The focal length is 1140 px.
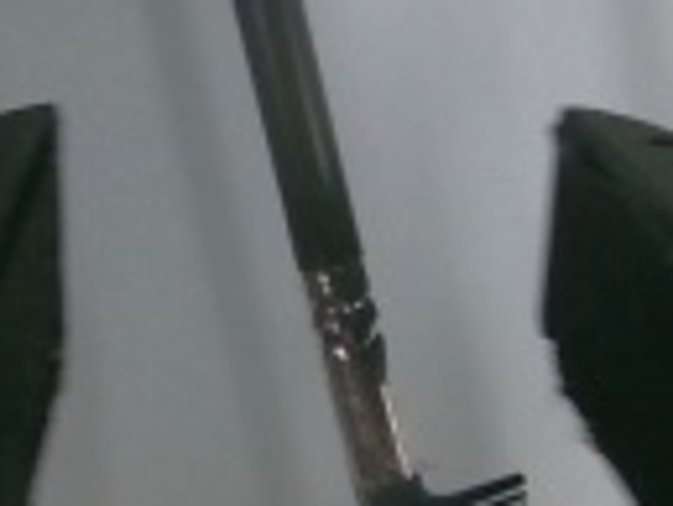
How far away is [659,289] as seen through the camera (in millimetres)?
83

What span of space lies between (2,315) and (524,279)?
0.337ft

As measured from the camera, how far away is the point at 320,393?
170mm

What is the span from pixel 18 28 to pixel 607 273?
0.107m

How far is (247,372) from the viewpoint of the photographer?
170 mm

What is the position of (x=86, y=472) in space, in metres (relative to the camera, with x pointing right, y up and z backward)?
(-0.038, -0.033, -0.172)

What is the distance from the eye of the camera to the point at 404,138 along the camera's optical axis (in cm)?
16.5

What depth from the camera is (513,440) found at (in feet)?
0.554

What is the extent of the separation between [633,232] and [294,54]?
0.036m

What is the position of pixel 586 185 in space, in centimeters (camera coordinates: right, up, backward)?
(2.0, 0.6, -9.3)

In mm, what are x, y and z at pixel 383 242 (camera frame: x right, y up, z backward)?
(6, 2, -167)

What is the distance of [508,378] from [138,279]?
0.055 metres

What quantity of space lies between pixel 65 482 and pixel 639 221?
0.375ft

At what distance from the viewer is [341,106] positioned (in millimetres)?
164

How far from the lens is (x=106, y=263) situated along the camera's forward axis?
168mm

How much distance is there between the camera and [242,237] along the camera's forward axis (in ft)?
0.549

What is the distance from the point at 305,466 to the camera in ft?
0.561
